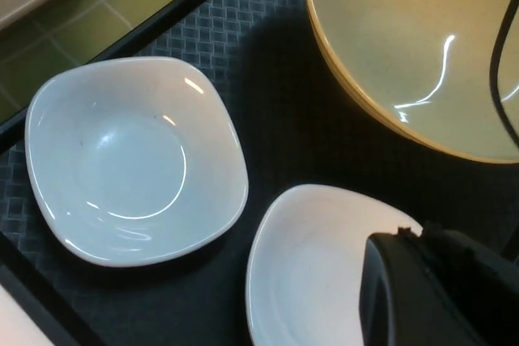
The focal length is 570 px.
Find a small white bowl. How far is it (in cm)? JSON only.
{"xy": [138, 174], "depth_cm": 35.9}
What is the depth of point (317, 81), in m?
0.428
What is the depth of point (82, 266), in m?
0.333
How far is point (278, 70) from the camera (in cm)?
42.3
